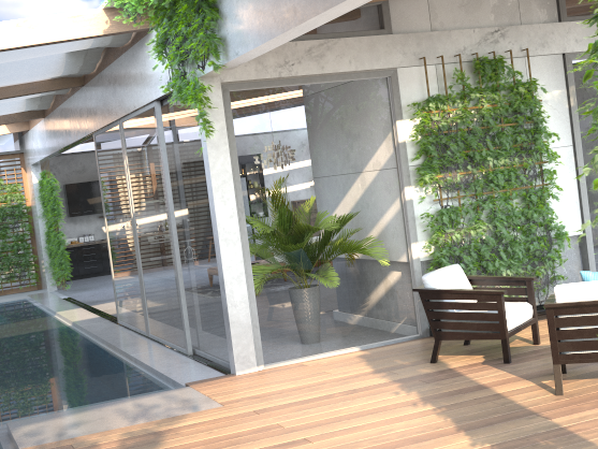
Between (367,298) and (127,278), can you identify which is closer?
(367,298)

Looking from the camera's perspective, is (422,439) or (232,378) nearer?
(422,439)

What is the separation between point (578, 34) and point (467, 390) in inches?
186

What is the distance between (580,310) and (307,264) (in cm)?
307

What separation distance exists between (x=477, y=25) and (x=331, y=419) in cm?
477

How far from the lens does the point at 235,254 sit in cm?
864

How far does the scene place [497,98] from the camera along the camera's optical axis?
373 inches

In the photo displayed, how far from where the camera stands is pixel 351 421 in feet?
21.5

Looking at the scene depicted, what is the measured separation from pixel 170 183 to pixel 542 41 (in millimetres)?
4149

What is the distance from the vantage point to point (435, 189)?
932cm

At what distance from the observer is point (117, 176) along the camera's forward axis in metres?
12.3

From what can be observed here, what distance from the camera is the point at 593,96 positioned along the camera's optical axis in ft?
33.6

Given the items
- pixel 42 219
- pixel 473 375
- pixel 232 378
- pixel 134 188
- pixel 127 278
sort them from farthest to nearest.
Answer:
1. pixel 42 219
2. pixel 127 278
3. pixel 134 188
4. pixel 232 378
5. pixel 473 375

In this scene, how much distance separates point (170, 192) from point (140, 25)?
201cm

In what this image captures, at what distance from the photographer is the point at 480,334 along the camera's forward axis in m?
7.89

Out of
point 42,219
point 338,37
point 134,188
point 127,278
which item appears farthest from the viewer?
point 42,219

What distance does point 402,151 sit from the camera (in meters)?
9.32

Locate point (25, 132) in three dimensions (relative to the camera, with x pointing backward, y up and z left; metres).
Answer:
(-20.44, 1.99, 5.94)

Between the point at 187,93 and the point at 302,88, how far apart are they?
123 centimetres

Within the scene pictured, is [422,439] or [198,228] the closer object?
[422,439]

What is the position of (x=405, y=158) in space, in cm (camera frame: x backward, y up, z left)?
(-933, 64, -103)

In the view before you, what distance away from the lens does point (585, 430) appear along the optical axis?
226 inches

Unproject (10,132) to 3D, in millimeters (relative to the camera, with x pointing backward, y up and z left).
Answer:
(-19543, 1906, 5997)
